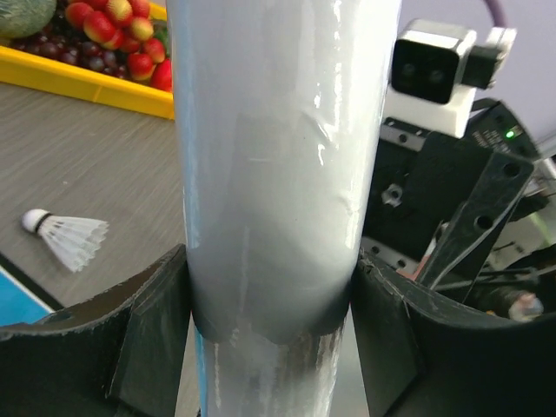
From the viewpoint of the camera, is the tube at x=281, y=80 to the right or left of the shuttlecock at x=74, y=238?

right

Hey, if I nudge the gripper 30 cm forward, are the fingertips going to end up past the shuttlecock at x=74, y=238? Answer yes or no.

yes

Taking the shuttlecock at x=74, y=238 as the starting point, is the tube at x=281, y=80 up or down in the frame?

up

